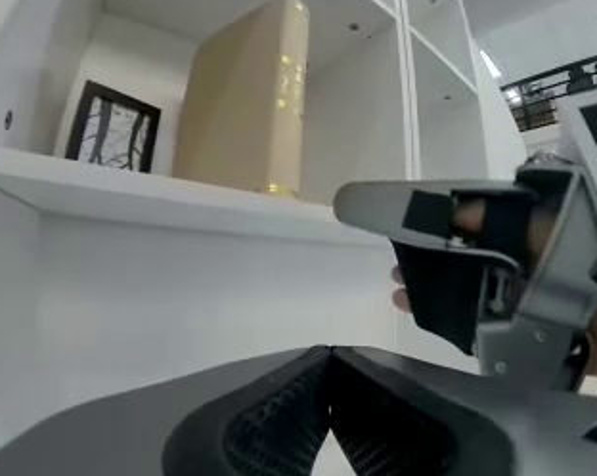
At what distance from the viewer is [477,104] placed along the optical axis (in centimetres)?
50.2

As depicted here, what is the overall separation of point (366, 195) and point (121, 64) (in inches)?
17.11

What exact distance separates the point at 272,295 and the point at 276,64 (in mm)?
359

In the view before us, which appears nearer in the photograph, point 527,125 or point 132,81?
point 132,81

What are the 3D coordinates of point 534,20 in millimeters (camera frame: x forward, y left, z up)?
(2761, -3516, 3222)

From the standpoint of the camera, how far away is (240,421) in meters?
0.068

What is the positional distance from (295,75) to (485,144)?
0.451 meters

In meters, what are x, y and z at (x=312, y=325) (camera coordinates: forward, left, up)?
(0.534, -0.025, -0.165)

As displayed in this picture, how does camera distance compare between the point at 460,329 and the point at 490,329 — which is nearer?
the point at 490,329

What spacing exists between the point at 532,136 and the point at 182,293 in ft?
13.757

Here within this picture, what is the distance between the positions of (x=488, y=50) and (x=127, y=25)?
498.7 cm

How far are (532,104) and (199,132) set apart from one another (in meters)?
4.698

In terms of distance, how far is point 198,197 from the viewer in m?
0.189

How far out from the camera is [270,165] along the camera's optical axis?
9.53 inches

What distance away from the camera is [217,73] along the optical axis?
304 mm

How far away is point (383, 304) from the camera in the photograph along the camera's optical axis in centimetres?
64.7

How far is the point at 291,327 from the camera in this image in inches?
20.03

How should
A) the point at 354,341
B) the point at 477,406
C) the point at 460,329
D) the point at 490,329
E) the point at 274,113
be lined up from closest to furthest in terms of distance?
the point at 477,406
the point at 490,329
the point at 460,329
the point at 274,113
the point at 354,341

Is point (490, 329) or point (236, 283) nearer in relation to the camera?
point (490, 329)

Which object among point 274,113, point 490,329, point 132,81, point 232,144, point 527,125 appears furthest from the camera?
point 527,125

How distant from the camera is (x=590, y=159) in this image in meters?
0.073

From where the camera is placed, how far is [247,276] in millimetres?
465

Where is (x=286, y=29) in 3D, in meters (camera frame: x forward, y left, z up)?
(0.243, 0.016, 0.205)
